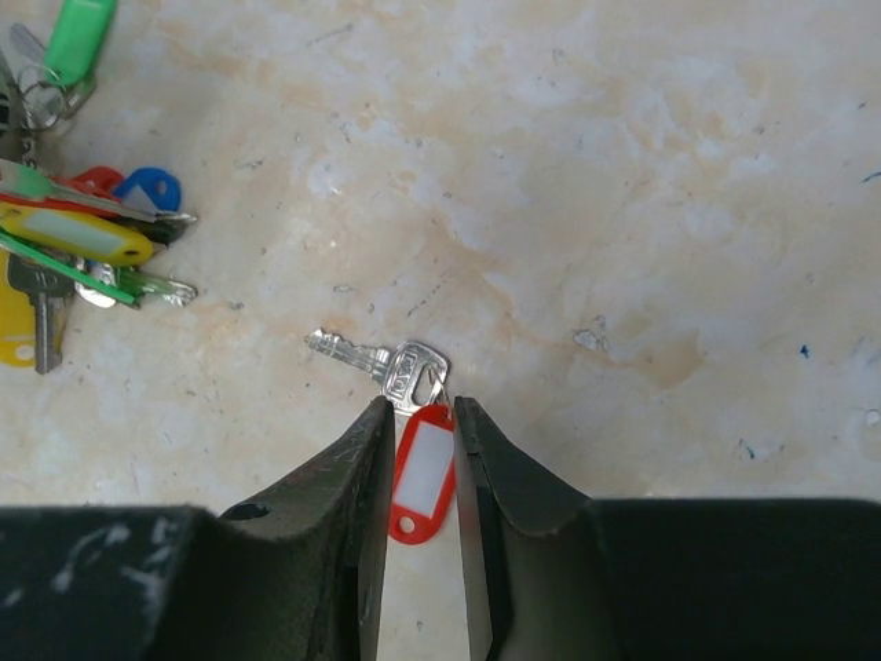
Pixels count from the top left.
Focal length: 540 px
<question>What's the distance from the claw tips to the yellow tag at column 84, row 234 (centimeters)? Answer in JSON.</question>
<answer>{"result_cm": 13.0}</answer>
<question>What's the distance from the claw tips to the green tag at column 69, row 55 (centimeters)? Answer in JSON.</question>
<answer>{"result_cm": 21.5}</answer>
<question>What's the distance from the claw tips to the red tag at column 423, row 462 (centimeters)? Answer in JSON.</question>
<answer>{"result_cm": 4.0}</answer>
